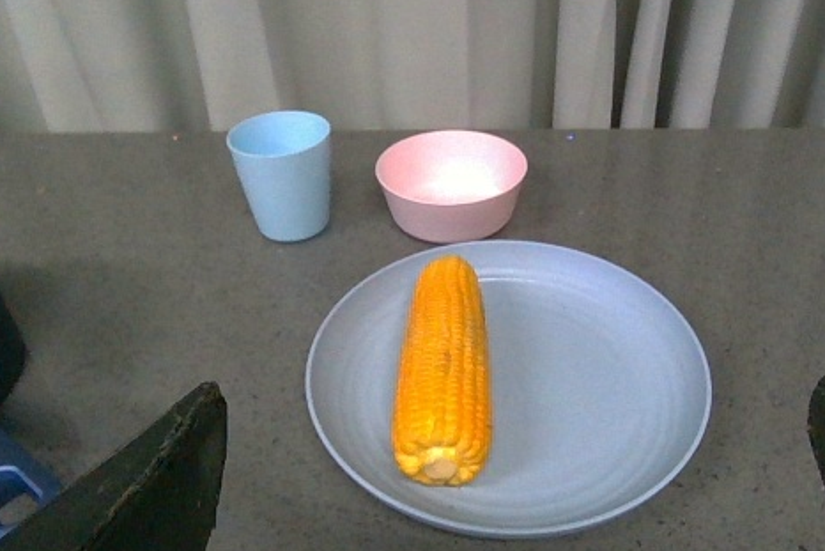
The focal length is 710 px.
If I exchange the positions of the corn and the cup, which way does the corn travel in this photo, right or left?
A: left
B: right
A
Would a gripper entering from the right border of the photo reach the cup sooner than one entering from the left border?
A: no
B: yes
A
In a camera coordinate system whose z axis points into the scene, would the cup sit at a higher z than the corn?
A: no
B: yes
B
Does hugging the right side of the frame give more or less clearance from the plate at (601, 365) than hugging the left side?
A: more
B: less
B
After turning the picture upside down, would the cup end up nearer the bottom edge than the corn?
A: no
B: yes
B
